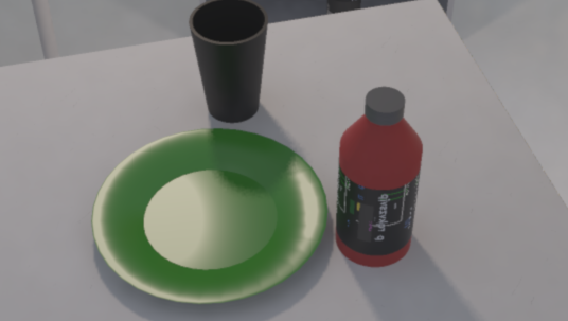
1. Tell me whether the bottle near (377,182) is closer to the camera than the cup near (230,61).
Yep.
2. Tell me whether pixel (125,57) is closer to the camera than pixel (231,251).
Nope.
3. Roughly how far is the cup near (230,61) from the bottle near (377,182) in the actual scene, in metres?
Approx. 0.210 meters.
